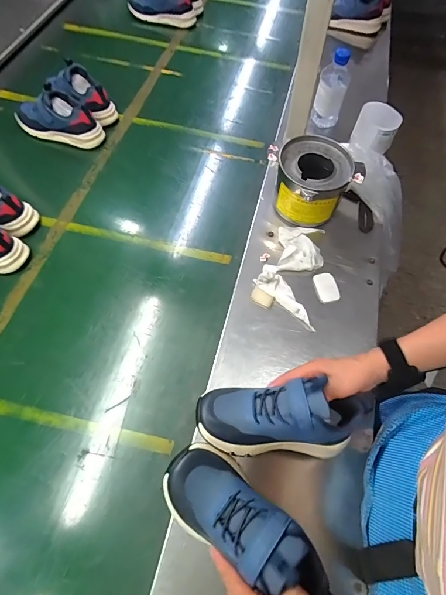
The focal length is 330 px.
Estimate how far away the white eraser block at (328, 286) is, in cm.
62.8
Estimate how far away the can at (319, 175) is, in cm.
66.7
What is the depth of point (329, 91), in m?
0.764
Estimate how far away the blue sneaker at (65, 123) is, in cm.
75.0
